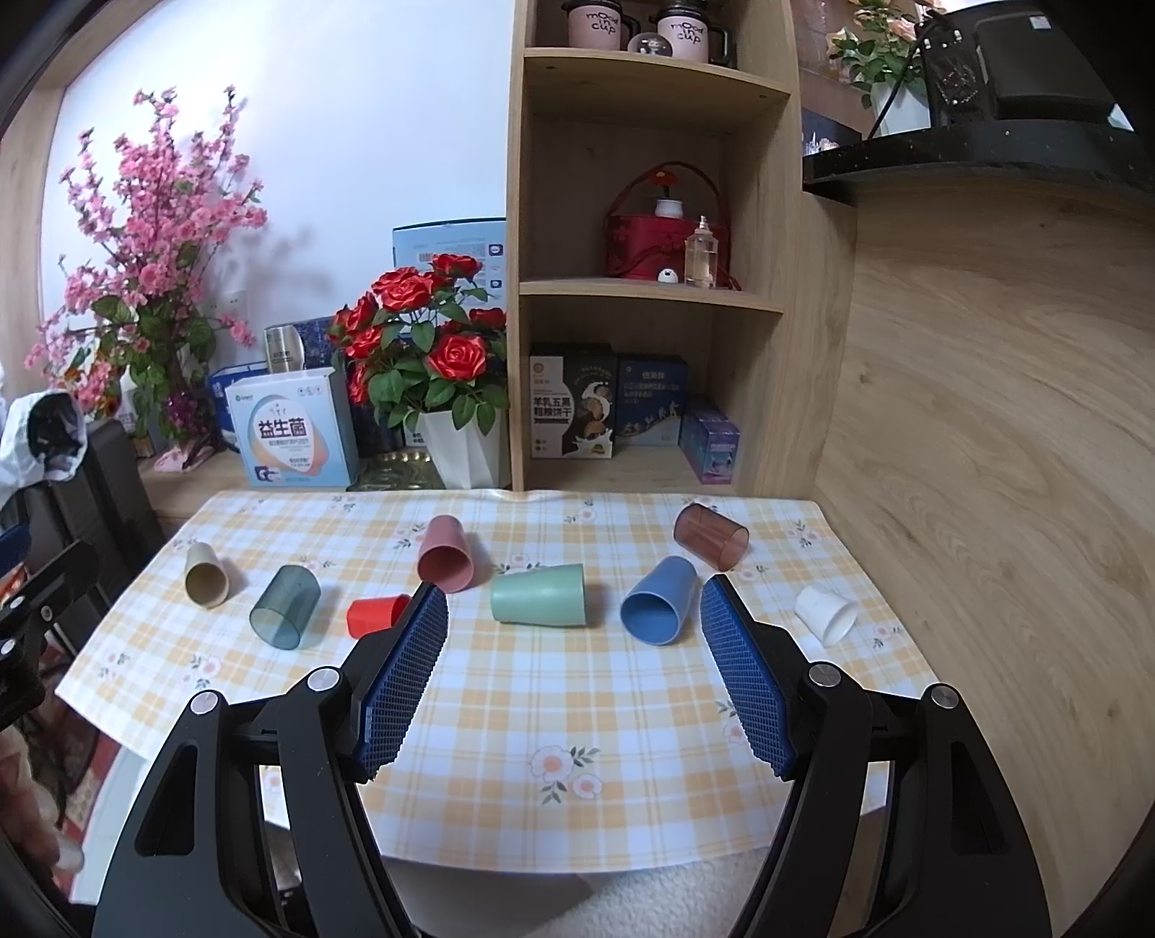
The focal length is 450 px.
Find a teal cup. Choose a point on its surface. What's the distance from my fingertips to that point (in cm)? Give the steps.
Where the fingertips would meet: pixel (573, 602), depth ≈ 12.9 cm
Teal cup: pixel (547, 594), depth ≈ 46.9 cm
Ahead = object depth - fingertip depth = 46.9 - 12.9 = 34.0 cm
Right of the fingertips ≈ -2.5 cm
Down from the fingertips ≈ 8.6 cm
Distance = √(ahead² + right² + down²) = √(34.0² + (-2.5)² + 8.6²) = 35.2 cm
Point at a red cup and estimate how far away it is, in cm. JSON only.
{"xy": [367, 617], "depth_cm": 42.6}
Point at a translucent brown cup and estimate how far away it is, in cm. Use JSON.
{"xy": [704, 532], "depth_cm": 59.1}
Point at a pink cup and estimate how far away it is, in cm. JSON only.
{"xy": [442, 558], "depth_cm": 56.1}
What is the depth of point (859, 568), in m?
0.580
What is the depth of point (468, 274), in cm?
61.9
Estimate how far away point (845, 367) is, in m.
0.620
